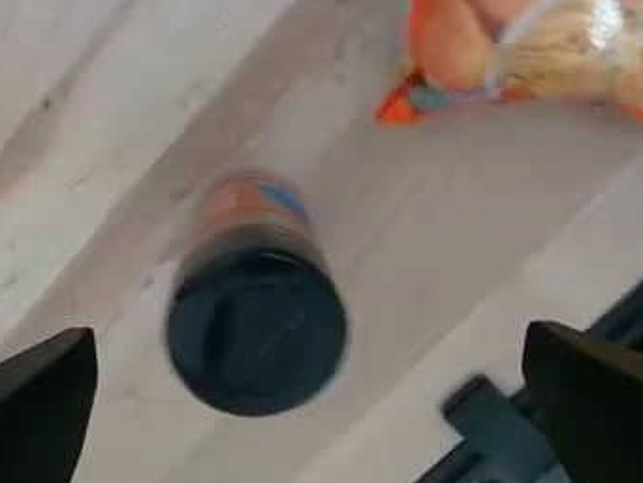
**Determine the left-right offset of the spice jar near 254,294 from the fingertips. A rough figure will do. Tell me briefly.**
1 cm left or so.

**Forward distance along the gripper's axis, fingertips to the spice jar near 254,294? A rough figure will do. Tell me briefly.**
The spice jar near 254,294 is 3 cm ahead.

